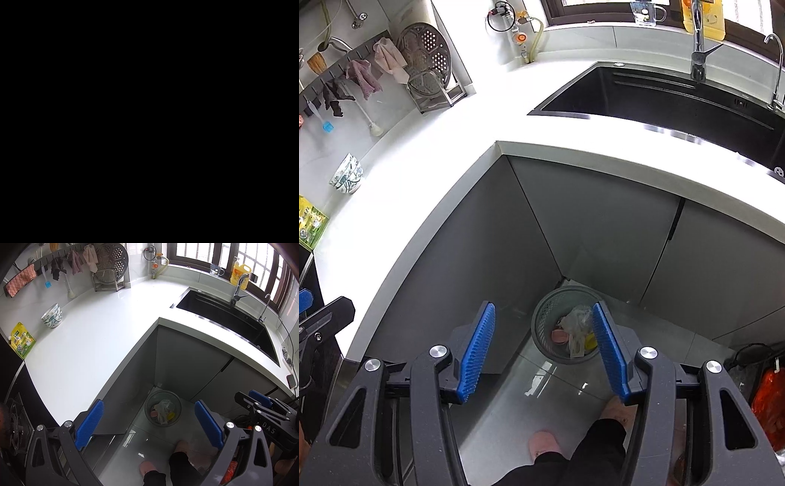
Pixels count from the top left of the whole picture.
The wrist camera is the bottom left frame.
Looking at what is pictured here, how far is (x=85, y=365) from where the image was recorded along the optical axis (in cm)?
29.4

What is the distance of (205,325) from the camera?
39.1 cm

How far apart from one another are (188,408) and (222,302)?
3.069 ft

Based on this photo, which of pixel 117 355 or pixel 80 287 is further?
pixel 80 287

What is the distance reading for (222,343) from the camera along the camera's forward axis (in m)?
0.349

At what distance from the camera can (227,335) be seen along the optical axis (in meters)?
0.365

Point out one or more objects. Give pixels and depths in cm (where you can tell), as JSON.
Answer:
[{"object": "grey mesh trash bin", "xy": [148, 405]}, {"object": "white counter", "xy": [84, 355], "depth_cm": 31.4}, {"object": "black sink", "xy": [224, 321], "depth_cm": 65.8}, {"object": "stove", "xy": [15, 422]}, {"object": "yellow-green packet", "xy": [22, 340]}]

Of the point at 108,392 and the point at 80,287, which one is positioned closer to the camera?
the point at 108,392

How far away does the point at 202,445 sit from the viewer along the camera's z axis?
0.786 meters

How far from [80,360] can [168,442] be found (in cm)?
92.1

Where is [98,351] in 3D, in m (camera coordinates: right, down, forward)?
(-0.153, -0.051, 0.321)

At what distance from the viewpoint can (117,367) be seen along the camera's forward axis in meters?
0.291

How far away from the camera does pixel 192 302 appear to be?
0.685 meters

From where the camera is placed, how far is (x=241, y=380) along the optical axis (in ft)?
1.444

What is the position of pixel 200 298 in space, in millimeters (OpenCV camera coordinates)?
(355, -490, 630)

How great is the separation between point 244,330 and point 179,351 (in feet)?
1.983

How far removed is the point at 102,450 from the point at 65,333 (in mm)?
622

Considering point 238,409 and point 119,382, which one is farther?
point 238,409
